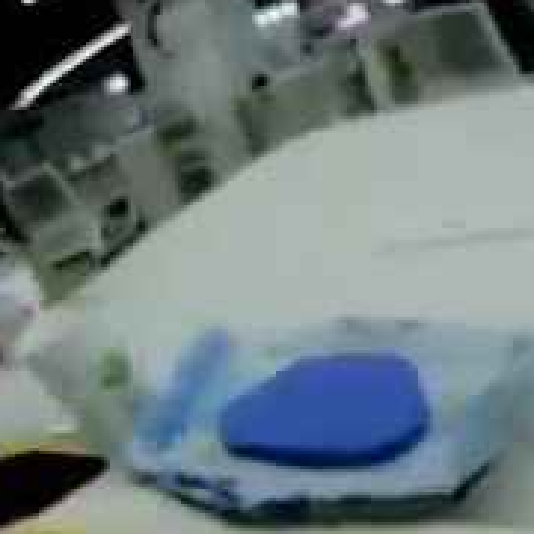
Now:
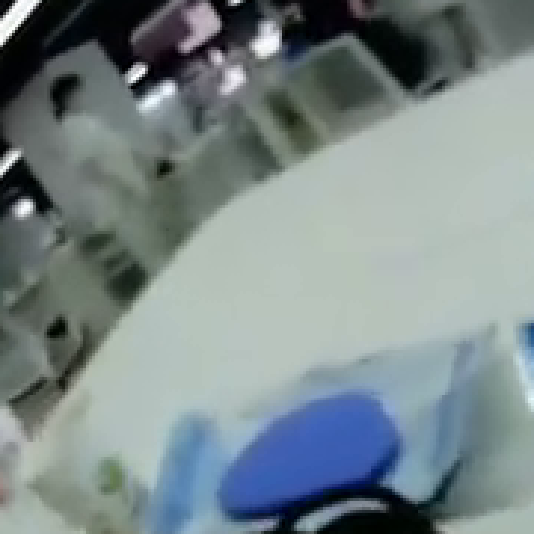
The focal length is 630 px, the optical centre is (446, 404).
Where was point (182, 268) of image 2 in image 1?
[247, 182]
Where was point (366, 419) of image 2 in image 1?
[398, 388]
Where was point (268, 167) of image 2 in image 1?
[362, 107]
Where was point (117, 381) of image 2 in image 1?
[149, 276]
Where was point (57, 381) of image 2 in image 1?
[101, 258]
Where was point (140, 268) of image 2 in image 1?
[212, 171]
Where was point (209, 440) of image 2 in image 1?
[226, 362]
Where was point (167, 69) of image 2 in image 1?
out of view
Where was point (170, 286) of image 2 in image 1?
[231, 196]
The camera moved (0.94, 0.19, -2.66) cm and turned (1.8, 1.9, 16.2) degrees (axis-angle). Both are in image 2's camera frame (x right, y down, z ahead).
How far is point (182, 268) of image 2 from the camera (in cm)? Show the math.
Match in image 1: (247, 182)
Lens distortion: too large to triangulate
Estimated depth ≈ 87.4 cm
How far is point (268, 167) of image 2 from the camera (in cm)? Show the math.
Match in image 1: (362, 107)
Lens distortion: too large to triangulate
Estimated depth ≈ 311.7 cm
